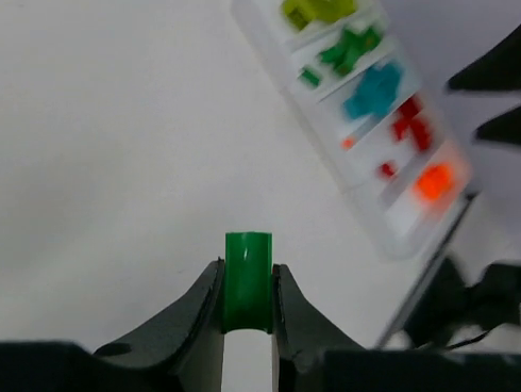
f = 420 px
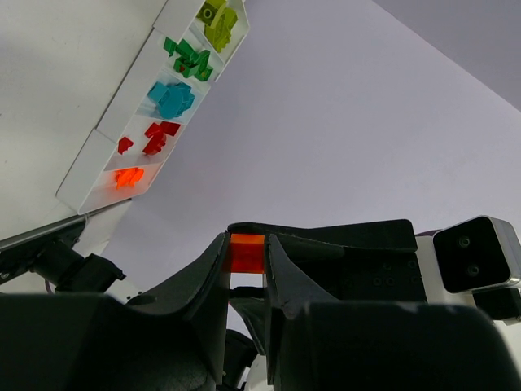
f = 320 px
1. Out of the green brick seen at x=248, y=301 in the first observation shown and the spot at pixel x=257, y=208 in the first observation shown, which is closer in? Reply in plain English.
The green brick seen at x=248, y=301 in the first observation shown.
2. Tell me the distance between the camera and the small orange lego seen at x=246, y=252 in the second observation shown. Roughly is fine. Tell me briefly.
Close to 13 centimetres.
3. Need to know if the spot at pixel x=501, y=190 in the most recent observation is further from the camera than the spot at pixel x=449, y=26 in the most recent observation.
yes
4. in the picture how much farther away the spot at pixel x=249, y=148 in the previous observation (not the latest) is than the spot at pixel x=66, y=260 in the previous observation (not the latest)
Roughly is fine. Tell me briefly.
About 15 centimetres further away.
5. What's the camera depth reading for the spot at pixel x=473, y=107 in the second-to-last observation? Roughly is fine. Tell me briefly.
Looks like 74 centimetres.
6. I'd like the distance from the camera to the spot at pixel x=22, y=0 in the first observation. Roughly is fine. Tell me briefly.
It's 40 centimetres away.
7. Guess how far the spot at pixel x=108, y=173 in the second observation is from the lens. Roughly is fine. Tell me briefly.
Around 60 centimetres.
